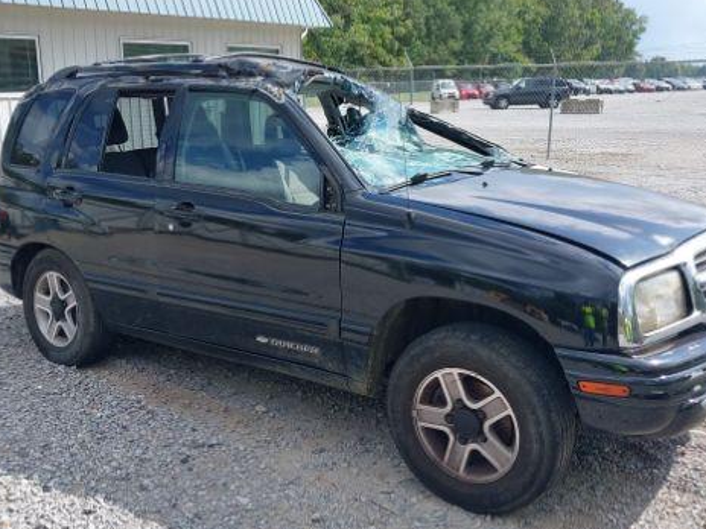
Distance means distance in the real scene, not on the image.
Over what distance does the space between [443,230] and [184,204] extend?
1504 millimetres

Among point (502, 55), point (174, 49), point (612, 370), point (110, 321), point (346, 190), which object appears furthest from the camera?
point (502, 55)

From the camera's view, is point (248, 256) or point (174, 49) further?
point (174, 49)

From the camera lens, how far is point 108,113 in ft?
15.4

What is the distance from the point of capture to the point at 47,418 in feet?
14.1

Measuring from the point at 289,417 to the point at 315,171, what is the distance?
1425 mm

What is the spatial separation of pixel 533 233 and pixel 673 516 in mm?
1348

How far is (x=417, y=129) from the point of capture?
4690mm

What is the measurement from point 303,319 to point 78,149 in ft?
6.62

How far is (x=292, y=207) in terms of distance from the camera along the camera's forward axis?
375cm

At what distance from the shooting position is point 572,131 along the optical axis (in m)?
24.9

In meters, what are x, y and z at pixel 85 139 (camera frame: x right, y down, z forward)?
(-1.63, -0.77, 4.75)

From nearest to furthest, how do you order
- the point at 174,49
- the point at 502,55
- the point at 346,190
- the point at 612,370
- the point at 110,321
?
the point at 612,370
the point at 346,190
the point at 110,321
the point at 174,49
the point at 502,55

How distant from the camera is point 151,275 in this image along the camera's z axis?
4337 millimetres

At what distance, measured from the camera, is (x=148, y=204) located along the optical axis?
14.0 feet

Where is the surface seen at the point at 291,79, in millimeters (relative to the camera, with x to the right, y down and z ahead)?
(-323, -968, 4107)

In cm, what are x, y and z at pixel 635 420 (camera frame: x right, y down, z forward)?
(105, 58, 298)

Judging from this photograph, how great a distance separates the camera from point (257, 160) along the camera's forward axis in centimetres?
396

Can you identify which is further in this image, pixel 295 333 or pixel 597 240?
pixel 295 333

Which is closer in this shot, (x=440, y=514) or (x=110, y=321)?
(x=440, y=514)

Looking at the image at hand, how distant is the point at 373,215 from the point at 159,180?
1.41 meters

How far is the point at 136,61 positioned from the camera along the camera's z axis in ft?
15.9

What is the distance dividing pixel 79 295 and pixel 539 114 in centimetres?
3180
